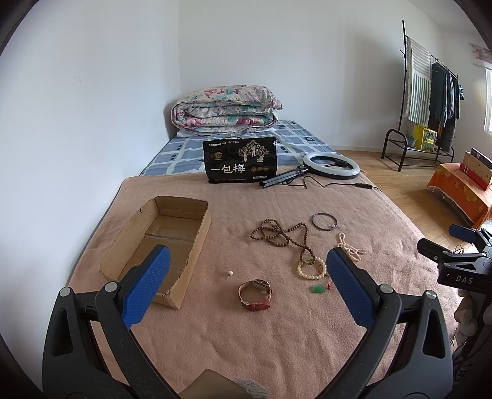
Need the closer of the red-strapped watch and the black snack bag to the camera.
The red-strapped watch
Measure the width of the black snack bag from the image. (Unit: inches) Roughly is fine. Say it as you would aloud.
Six inches
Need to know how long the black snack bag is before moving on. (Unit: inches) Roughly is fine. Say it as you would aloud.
Nine inches
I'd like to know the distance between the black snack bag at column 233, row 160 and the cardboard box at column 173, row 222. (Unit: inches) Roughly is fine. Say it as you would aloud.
Eleven inches
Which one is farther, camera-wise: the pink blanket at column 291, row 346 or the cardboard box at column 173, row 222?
The cardboard box
